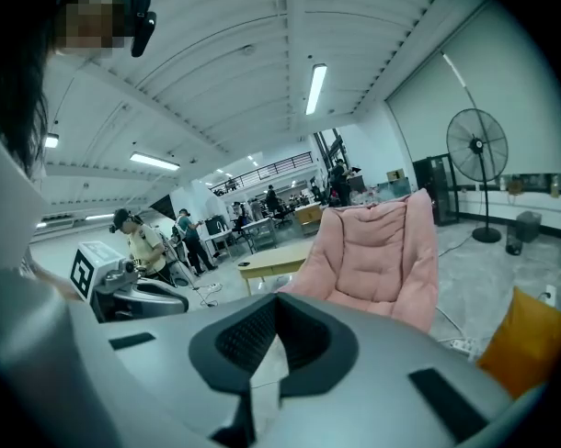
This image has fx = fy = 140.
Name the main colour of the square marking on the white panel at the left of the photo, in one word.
Black
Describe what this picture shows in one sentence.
A wide-angle view from a gripper shows a large indoor workspace with a pink padded chair, a yellowish table, a standing fan and several people in the background.
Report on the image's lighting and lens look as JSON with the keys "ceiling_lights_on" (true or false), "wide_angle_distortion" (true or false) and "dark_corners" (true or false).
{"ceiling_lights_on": true, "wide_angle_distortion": true, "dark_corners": true}
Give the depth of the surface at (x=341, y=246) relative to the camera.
roughly 80.3 centimetres
